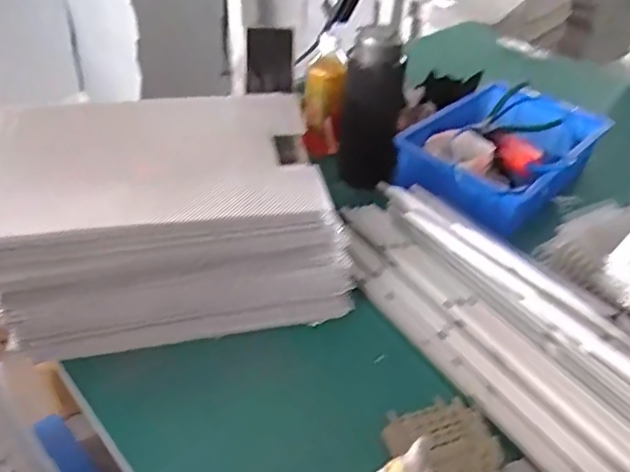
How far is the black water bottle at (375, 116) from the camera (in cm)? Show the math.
Endpoints: (382, 26), (361, 189)
Real size ≈ 24.3 cm
Size in the image = sqrt((382 - 361)^2 + (189 - 26)^2) = 164 px
Focal length ≈ 570 px
Depth = focal length * real size / size in the image = 570 * 24.3 / 164 = 84.5 cm
